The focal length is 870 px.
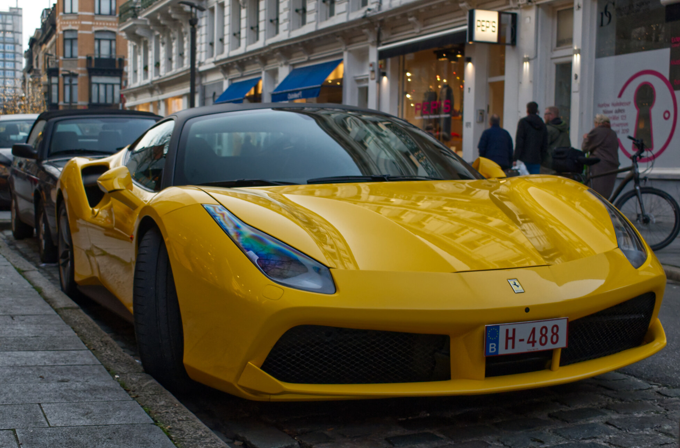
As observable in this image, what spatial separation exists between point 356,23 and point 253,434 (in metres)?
19.9

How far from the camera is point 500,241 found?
11.2 feet

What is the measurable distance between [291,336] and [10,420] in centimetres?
107

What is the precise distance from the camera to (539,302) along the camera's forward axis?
3.10m

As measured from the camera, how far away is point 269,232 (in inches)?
128

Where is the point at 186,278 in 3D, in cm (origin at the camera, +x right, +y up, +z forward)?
(-60, -21, 340)

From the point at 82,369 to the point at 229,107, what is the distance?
167cm

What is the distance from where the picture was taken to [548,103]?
16.4m

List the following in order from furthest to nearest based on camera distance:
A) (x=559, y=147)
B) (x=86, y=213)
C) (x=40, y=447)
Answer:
(x=559, y=147) → (x=86, y=213) → (x=40, y=447)

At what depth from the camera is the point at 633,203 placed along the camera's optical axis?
9.27m

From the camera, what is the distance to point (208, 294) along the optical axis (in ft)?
10.6

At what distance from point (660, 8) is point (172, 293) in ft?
40.5

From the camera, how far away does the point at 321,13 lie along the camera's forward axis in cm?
2512

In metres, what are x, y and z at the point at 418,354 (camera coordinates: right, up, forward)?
(0.28, -0.47, 3.11)

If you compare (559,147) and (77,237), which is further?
(559,147)

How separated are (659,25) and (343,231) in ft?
39.6

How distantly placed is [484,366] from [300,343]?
0.65m

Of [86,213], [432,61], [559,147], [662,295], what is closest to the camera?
[662,295]

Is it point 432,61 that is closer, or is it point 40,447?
point 40,447

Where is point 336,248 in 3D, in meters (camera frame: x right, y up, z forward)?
(-0.01, -0.09, 3.21)

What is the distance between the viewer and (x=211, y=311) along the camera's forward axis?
3231 mm

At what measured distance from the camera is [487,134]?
45.9 ft

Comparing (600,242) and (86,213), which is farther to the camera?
(86,213)
